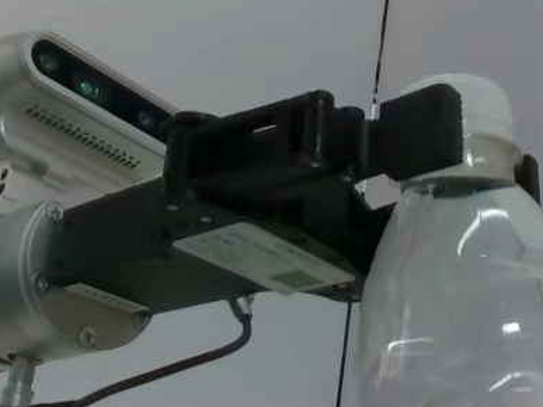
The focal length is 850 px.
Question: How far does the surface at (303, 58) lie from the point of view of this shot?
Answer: 86.4 cm or so.

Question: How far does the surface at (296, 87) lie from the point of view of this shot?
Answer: 86.4 cm or so.

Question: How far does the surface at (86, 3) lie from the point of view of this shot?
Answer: 78.6 cm or so.

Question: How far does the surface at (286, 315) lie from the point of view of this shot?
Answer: 87.3 cm or so.

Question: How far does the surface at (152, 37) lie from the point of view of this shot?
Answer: 80.8 cm or so.

